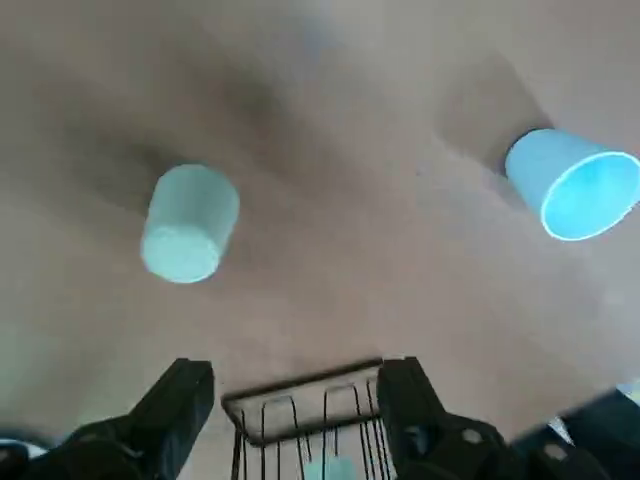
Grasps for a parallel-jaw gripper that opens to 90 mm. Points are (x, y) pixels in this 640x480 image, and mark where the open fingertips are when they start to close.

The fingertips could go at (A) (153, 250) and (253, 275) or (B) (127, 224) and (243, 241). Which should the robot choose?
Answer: B

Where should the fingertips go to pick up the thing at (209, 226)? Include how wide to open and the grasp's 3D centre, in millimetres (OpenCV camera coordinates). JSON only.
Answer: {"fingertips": [[132, 212], [239, 244]], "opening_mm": 84, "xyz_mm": [-106, -12, 306]}

